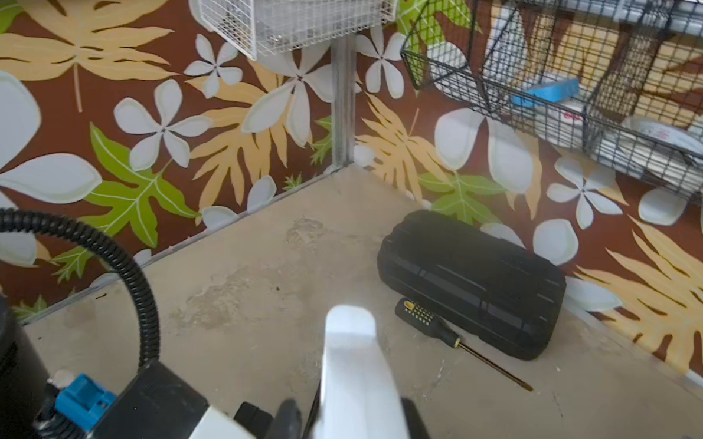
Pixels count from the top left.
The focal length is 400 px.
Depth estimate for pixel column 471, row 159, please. Approximately 0.676 metres.
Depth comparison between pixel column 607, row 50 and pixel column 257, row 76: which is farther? Pixel column 257, row 76 sits farther back.
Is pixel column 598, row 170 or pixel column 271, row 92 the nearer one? Closer: pixel column 598, row 170
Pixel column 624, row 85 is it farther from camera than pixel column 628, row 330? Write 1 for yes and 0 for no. 0
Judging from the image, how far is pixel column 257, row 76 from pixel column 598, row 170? Straight line: 0.549 metres.
